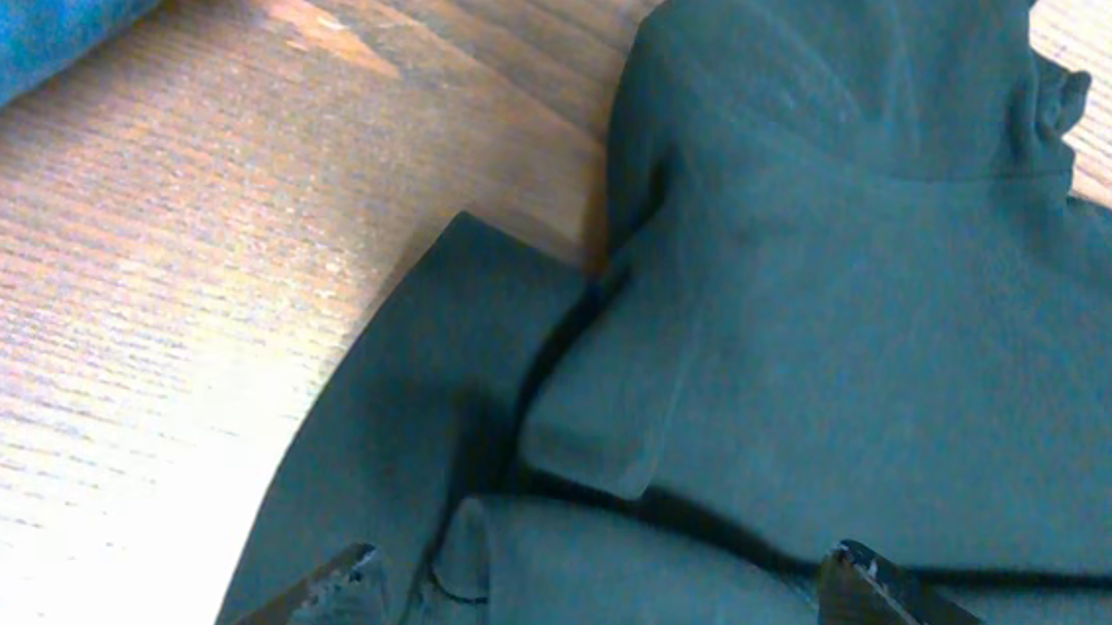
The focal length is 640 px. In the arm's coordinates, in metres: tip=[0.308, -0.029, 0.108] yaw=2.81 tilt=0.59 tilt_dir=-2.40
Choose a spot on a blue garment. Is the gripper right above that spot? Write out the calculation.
Blue garment: pixel (36, 32)
Going straight down, the gripper lands at: (490, 474)
Offset right in the image ≈ -0.099 m
Offset up in the image ≈ 0.097 m
Image right, in the arm's axes = (cos(yaw), sin(yaw)) = (cos(2.81), sin(2.81)) = (-0.946, 0.326)
Image up, in the arm's axes = (-sin(yaw), cos(yaw)) = (-0.326, -0.946)
Move = offset right · image right + offset up · image up = -0.099 · (-0.946, 0.326) + 0.097 · (-0.326, -0.946) = (0.062, -0.124) m
New position = tip + move = (0.308, -0.029) + (0.062, -0.124) = (0.370, -0.153) m
Length of the move = √(0.062² + (-0.124)²) = 0.139 m
Lined up (within 0.02 m)? 0.139 ≥ 0.02, so no
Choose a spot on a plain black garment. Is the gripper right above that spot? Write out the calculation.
Plain black garment: pixel (887, 352)
Going straight down, the gripper lands at: (490, 474)
Offset right in the image ≈ 0.156 m
Offset up in the image ≈ 0.043 m
Image right, in the arm's axes = (cos(yaw), sin(yaw)) = (cos(2.81), sin(2.81)) = (-0.946, 0.326)
Image up, in the arm's axes = (-sin(yaw), cos(yaw)) = (-0.326, -0.946)
Move = offset right · image right + offset up · image up = 0.156 · (-0.946, 0.326) + 0.043 · (-0.326, -0.946) = (-0.162, 0.010) m
New position = tip + move = (0.308, -0.029) + (-0.162, 0.010) = (0.146, -0.019) m
Length of the move = √((-0.162)² + 0.010²) = 0.162 m
Lined up (within 0.02 m)? 0.162 ≥ 0.02, so no
